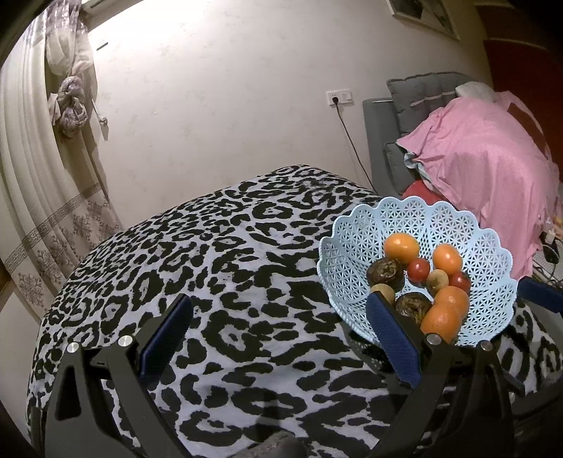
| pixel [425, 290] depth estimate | 189 millimeters |
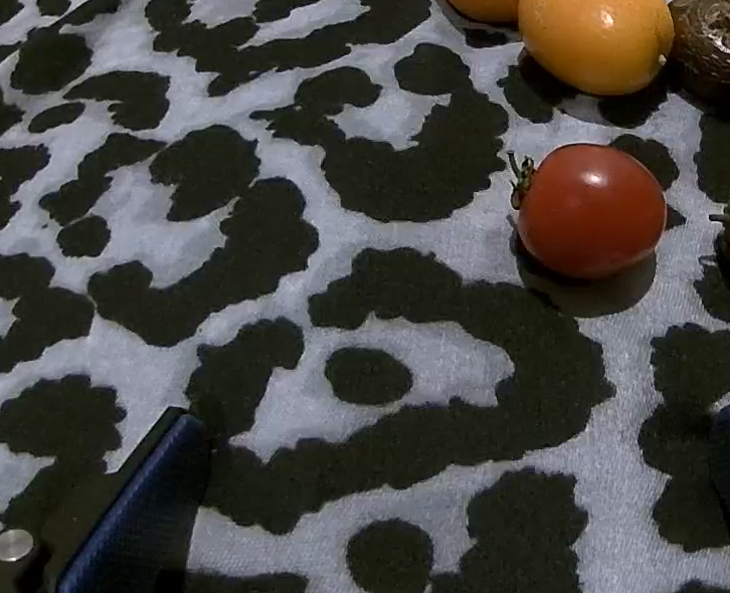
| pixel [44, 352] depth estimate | 134 millimeters |
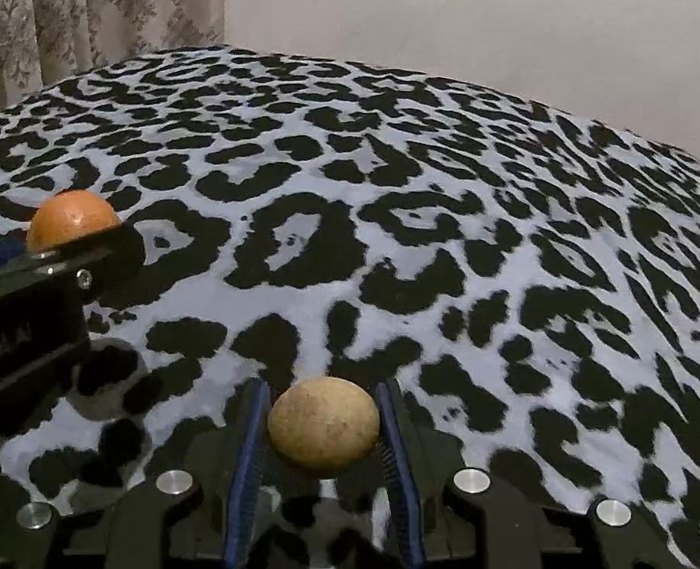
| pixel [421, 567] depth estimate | 63 millimeters |
